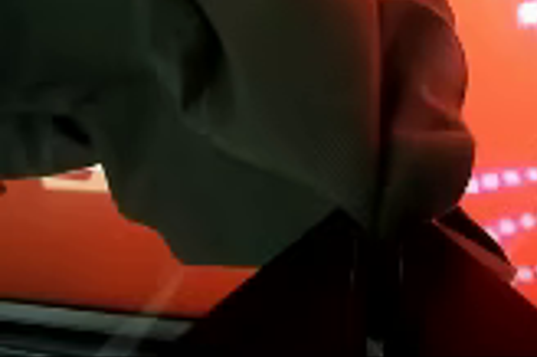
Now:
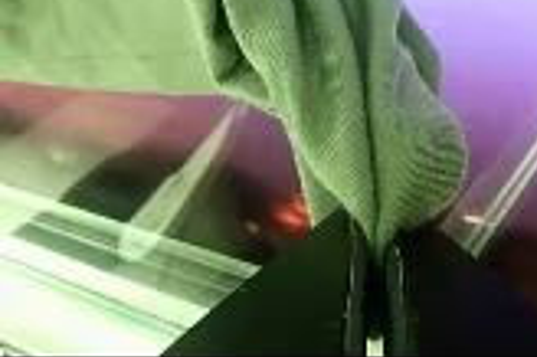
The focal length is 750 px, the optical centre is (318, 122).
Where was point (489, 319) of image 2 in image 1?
on the gripper
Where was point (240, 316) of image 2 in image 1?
on the gripper
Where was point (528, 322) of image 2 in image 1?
on the gripper
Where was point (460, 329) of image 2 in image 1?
on the gripper
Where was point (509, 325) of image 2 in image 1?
on the gripper
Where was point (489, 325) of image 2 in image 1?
on the gripper
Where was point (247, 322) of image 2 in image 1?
on the gripper
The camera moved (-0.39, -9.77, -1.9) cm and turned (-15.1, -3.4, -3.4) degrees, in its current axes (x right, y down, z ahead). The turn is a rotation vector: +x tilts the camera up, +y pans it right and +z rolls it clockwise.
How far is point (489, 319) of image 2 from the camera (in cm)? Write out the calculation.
In image 1: it moves with the camera, so can't triangulate
Depth by eye ≈ 11.2 cm
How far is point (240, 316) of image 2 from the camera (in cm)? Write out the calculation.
In image 1: it moves with the camera, so can't triangulate
Depth by eye ≈ 11.3 cm
